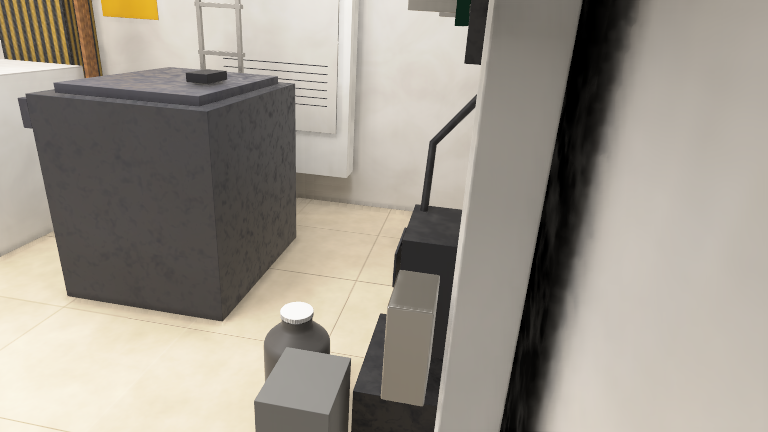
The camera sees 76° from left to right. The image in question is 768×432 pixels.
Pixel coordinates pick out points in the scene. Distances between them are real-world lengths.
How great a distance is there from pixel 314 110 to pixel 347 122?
0.752ft

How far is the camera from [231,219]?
2118mm

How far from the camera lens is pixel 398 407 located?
4.413 ft

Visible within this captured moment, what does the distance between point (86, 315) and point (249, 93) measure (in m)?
1.212

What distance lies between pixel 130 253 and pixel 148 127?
1.913ft

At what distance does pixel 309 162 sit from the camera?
3.365m

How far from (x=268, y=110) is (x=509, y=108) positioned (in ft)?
7.201

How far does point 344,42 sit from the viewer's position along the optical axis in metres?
3.038

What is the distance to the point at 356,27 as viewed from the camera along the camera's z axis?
3.120 meters

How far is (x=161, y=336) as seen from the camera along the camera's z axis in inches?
80.17

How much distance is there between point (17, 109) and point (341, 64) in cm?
177.4

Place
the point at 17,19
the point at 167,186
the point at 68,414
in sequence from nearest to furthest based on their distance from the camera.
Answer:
the point at 68,414 → the point at 167,186 → the point at 17,19

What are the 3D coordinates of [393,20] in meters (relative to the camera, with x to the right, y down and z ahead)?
(0.060, -1.234, 3.101)

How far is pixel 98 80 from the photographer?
6.850 feet

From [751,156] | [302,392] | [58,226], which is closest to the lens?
[751,156]

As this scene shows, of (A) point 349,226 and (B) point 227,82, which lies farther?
(A) point 349,226

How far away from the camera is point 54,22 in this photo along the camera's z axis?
3.049 meters

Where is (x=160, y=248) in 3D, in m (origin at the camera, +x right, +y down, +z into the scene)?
(-0.945, 0.137, 2.076)

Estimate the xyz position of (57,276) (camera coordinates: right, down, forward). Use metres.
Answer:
(-1.613, 0.299, 2.426)

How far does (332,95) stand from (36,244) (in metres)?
1.899

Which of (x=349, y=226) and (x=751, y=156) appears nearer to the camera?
(x=751, y=156)

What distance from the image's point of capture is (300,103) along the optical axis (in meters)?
3.212

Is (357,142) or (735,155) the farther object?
(357,142)
